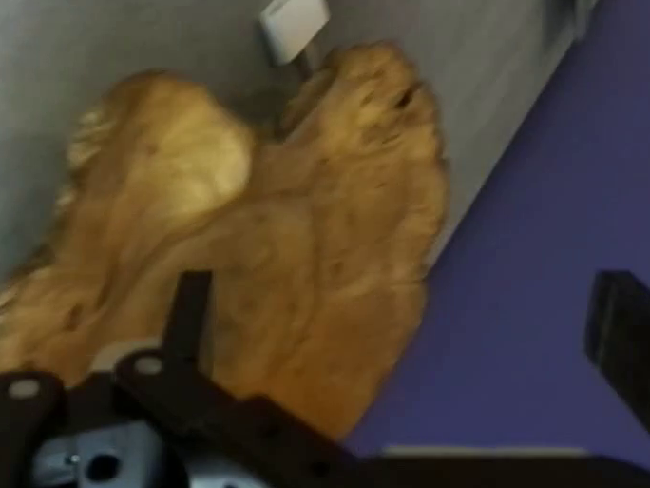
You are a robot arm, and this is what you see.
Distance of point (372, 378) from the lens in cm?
35.8

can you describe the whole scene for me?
a brown, irregularly shaped slab that looks like wood lies across a grey surface and a purple one. a small white object with a short stem is near the top, and black gripper parts show along the bottom and right edges. the picture is a bit blurry and tilted.

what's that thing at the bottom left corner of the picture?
it's part of the gripper, with black linkages and some grey metal.

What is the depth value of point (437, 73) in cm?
46.3

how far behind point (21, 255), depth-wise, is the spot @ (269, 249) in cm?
6.2

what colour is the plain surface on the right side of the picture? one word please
purple

